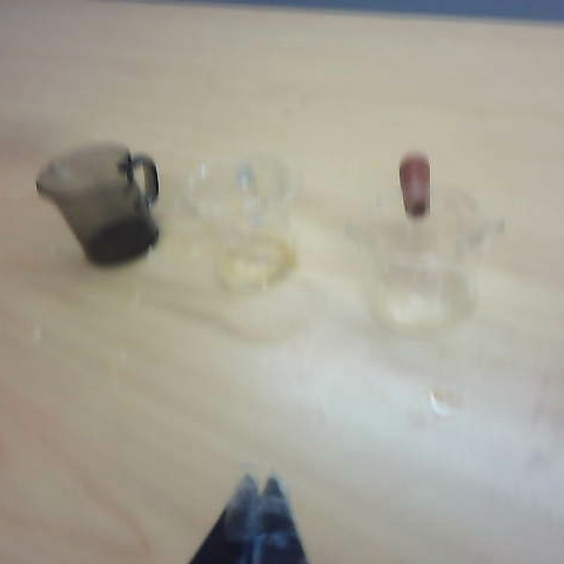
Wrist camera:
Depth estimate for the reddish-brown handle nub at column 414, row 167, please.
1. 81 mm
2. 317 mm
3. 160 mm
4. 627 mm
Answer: 2
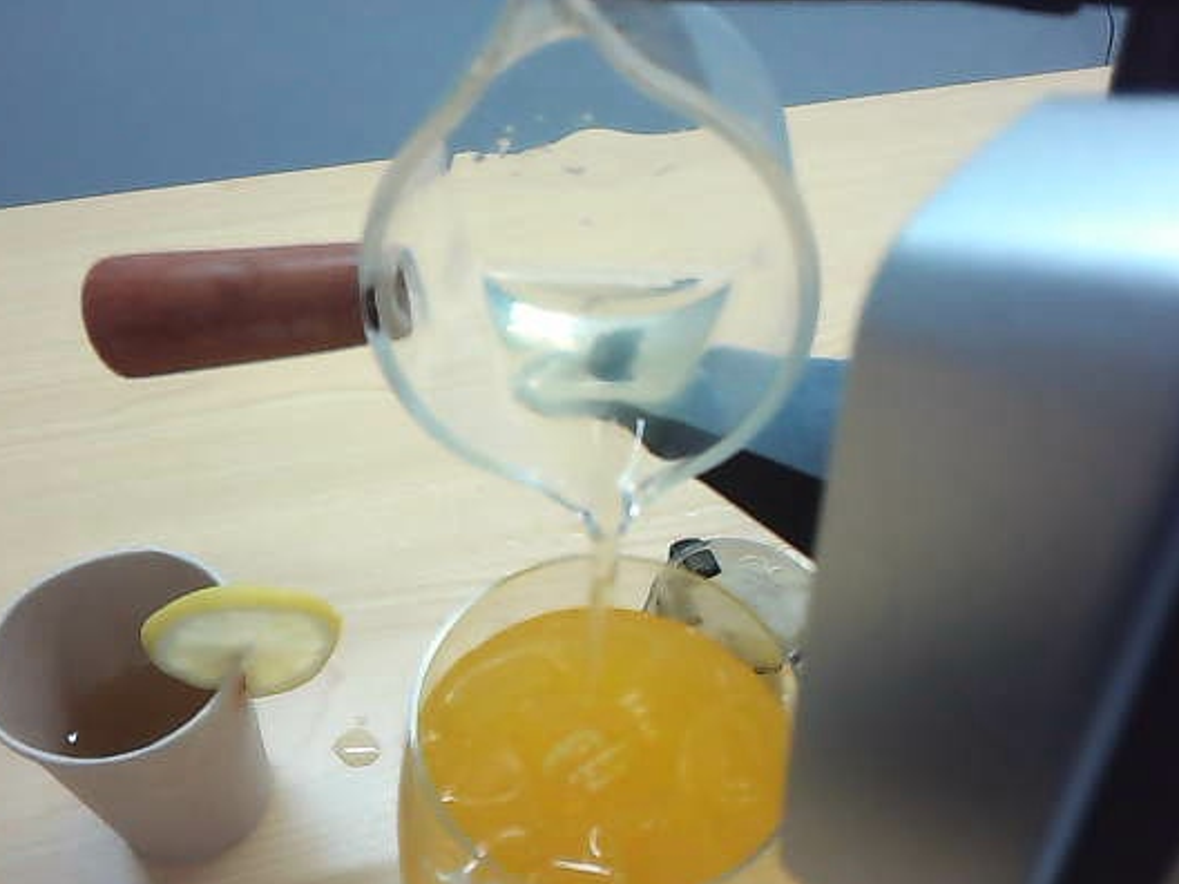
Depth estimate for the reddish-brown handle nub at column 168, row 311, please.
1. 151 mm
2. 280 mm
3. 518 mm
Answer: 1
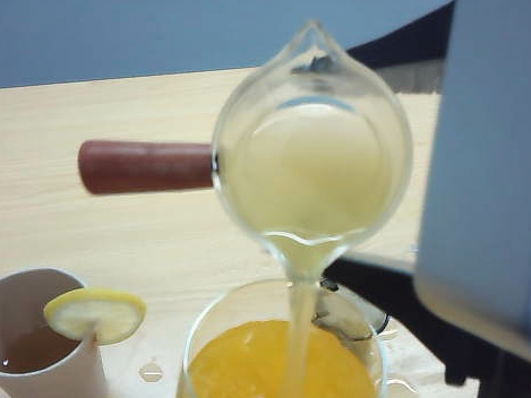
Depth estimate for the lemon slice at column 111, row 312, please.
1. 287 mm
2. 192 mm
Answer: 1
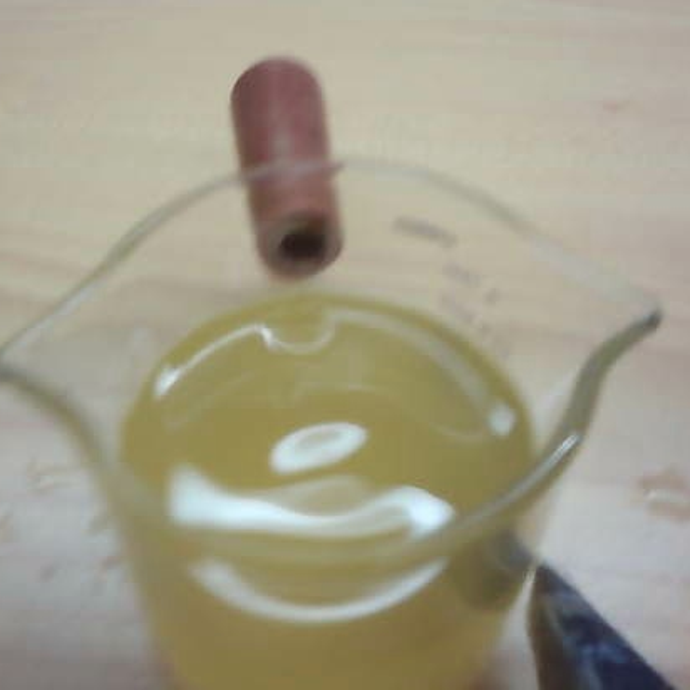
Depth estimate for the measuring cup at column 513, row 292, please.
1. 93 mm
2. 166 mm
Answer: 2
